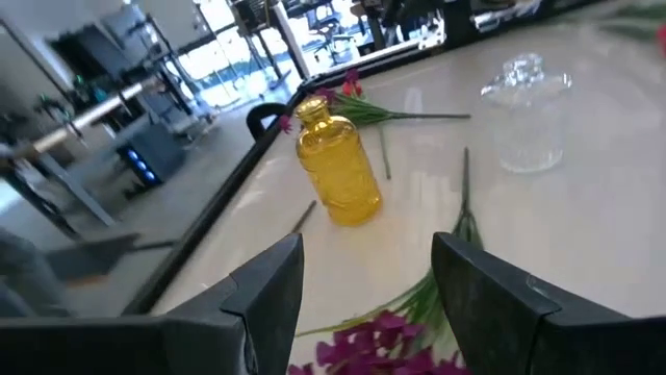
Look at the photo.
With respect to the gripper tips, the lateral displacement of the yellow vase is 17 mm to the left.
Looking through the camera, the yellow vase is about 316 mm away.
